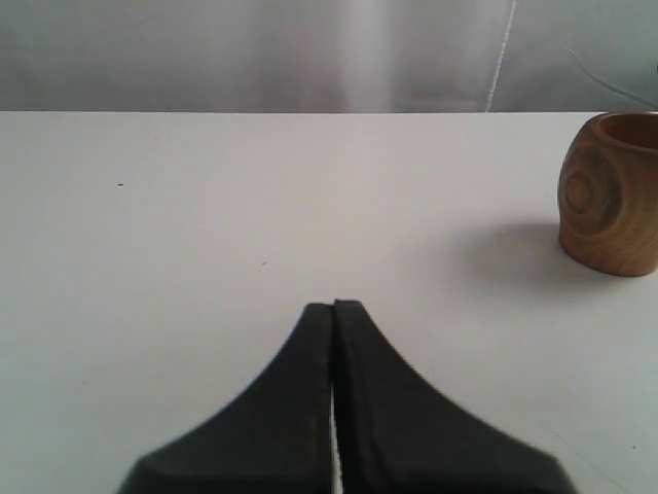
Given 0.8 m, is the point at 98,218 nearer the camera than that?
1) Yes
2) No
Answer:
1
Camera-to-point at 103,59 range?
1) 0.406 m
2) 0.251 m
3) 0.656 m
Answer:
3
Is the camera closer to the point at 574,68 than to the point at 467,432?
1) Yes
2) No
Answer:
2
